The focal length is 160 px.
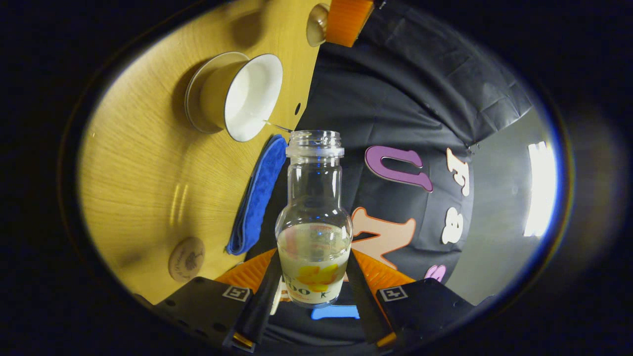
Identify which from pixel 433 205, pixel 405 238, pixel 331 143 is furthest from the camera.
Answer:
pixel 433 205

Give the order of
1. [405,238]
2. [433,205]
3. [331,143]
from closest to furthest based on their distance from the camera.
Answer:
1. [331,143]
2. [405,238]
3. [433,205]

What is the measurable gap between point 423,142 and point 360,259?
0.837m

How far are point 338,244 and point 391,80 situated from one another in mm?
908

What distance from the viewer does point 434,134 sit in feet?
2.169

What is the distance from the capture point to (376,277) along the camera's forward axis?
84mm

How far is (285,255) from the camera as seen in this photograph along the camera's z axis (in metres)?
0.104

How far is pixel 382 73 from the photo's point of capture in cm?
57.2

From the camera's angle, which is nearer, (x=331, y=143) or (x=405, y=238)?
(x=331, y=143)

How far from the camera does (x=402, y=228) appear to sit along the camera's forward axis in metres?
0.575

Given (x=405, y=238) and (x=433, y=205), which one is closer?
(x=405, y=238)

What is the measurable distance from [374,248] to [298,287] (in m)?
0.533

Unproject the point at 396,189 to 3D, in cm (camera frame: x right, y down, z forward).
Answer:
(35.0, 3.3, 62.7)

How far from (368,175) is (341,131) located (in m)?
0.262

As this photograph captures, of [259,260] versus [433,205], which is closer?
[259,260]

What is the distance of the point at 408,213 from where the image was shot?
0.602m

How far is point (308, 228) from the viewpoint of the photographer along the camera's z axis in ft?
0.326

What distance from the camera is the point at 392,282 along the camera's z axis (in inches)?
2.97

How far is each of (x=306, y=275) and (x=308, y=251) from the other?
1.03 inches

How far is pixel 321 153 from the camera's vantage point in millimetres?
94

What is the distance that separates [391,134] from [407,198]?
1.179 ft

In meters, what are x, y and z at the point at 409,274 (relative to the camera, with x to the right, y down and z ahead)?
(0.440, 0.493, 0.521)

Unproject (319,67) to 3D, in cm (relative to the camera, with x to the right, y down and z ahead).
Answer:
(1.2, -71.4, 63.9)
